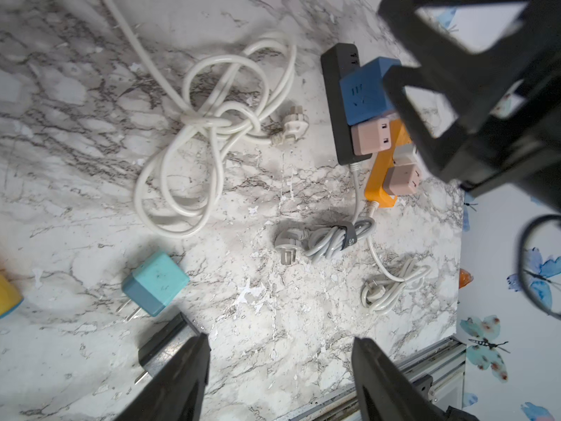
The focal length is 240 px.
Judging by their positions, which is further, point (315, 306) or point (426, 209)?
point (426, 209)

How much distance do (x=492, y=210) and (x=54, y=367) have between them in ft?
2.926

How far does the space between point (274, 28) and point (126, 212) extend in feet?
0.935

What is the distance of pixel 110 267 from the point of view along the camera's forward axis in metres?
0.224

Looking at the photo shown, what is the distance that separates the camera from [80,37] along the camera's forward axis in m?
0.210

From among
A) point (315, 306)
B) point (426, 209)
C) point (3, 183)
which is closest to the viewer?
point (3, 183)

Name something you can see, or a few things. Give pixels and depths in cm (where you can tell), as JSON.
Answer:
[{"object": "black power strip", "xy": [335, 109], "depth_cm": 36.1}, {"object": "loose teal plug", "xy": [154, 281], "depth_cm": 22.0}, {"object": "blue cube plug", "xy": [364, 95], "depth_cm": 31.3}, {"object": "white plug", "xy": [406, 154], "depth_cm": 39.4}, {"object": "bundled grey cord", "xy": [333, 236]}, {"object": "orange power strip", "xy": [379, 179], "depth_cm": 41.0}]

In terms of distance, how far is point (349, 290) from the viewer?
1.334 feet

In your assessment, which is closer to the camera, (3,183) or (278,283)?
(3,183)

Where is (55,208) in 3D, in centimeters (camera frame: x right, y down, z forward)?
(-19.4, -0.1, 20.2)

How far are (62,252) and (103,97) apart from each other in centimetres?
13.6

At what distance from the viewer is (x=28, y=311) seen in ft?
0.636

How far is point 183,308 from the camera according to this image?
0.261 metres

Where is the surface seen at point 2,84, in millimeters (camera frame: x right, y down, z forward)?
(-218, -93, 185)

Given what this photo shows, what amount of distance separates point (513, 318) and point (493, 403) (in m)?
0.235

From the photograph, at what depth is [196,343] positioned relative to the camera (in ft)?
0.292

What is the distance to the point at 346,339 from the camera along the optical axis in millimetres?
403

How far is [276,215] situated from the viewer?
325mm
